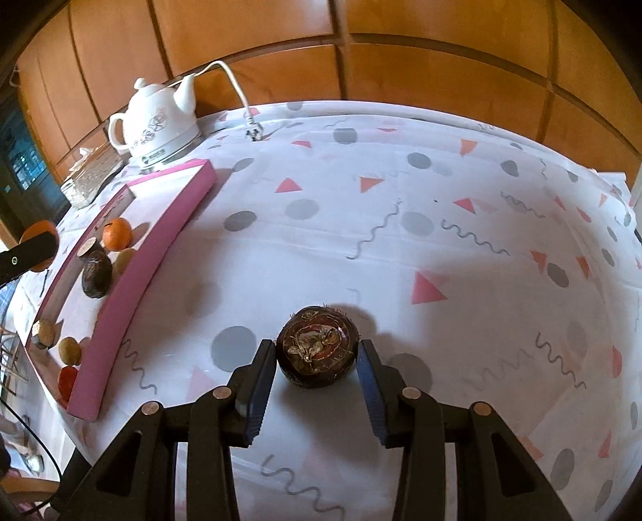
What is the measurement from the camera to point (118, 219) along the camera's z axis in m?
0.205

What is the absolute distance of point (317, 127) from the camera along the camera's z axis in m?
0.335

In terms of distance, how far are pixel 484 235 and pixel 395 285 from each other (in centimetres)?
10.8

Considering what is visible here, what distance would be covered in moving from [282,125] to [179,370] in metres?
0.407

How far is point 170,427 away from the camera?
6.1 cm

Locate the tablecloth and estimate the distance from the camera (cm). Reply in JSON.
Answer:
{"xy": [441, 240], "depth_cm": 18.2}

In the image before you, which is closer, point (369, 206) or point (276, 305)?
point (276, 305)

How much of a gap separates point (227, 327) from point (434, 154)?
0.299 meters

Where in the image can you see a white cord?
(236,87)

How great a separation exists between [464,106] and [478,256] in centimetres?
32.8

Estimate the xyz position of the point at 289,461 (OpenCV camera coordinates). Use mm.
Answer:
(-14, 93, 100)

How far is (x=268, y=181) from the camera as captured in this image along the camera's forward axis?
0.817 feet

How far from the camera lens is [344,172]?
0.814 ft

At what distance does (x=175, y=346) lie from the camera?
5.72 inches

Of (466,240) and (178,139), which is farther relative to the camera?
(178,139)

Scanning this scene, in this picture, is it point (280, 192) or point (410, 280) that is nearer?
point (410, 280)

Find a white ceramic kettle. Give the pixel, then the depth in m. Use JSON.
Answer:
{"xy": [158, 124], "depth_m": 0.300}

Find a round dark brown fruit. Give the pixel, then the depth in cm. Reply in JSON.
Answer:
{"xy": [317, 346], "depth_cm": 11.8}

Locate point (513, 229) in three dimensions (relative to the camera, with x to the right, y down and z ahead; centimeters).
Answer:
(19.4, -4.9, 18.2)

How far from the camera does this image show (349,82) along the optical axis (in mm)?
324

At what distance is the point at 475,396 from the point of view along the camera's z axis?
4.28 inches
